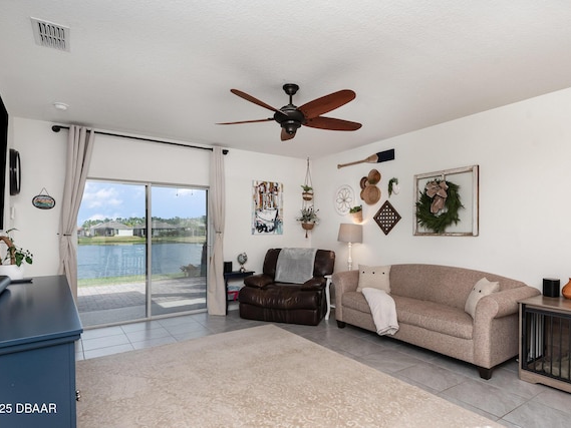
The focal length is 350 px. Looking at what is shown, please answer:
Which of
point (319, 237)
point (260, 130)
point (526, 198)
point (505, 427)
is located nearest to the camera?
point (505, 427)

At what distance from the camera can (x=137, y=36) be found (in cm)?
242

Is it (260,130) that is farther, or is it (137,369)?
(260,130)

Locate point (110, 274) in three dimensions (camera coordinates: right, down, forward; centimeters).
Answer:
(-242, 83, 490)

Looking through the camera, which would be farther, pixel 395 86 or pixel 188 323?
pixel 188 323

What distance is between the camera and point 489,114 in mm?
3771

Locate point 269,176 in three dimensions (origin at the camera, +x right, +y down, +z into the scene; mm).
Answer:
(-276, -653, 6109)

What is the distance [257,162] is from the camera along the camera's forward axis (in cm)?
598

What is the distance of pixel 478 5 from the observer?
2022 mm

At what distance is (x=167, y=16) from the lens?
219 cm

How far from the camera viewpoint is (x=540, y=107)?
11.0ft

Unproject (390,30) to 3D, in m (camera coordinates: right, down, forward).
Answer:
(0.70, -1.22, 2.29)

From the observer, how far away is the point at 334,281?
4.68m

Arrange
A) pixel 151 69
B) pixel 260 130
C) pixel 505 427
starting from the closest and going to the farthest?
pixel 505 427 < pixel 151 69 < pixel 260 130

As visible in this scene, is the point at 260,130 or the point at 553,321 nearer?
the point at 553,321

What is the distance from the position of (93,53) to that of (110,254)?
118 inches

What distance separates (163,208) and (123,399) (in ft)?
9.97

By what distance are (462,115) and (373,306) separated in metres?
2.43

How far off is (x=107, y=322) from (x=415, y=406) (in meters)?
4.06

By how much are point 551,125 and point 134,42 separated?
3734 mm

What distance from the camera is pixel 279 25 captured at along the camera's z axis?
7.40 ft

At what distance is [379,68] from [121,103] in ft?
8.68

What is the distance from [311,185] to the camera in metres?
6.52
